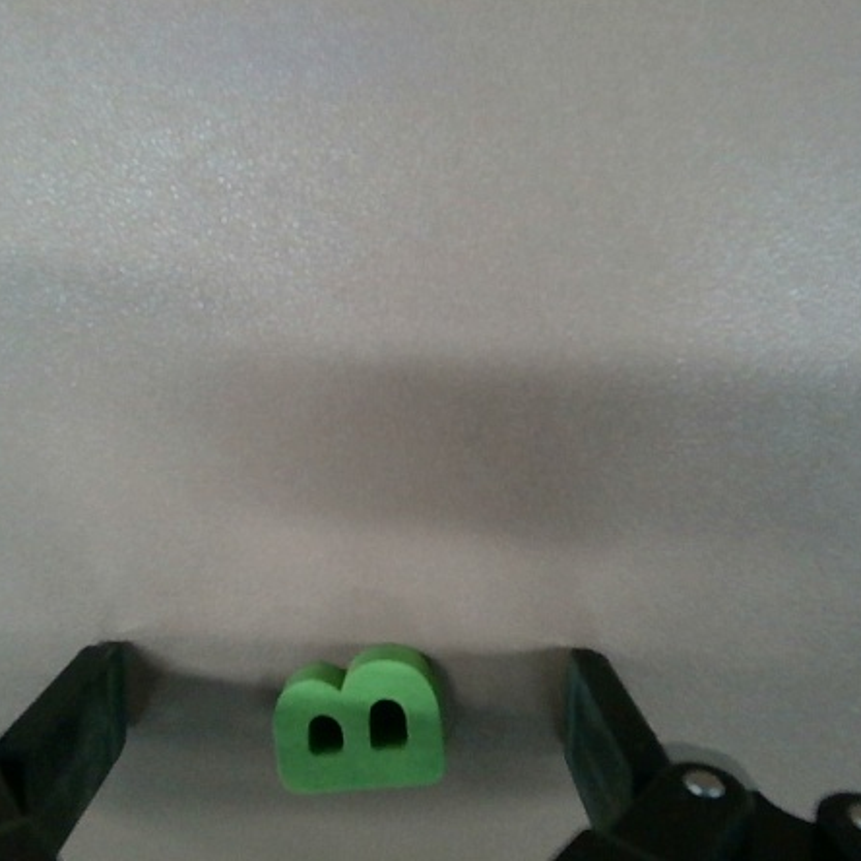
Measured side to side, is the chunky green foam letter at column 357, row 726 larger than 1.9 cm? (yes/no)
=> yes
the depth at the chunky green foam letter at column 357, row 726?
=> 13.7 cm
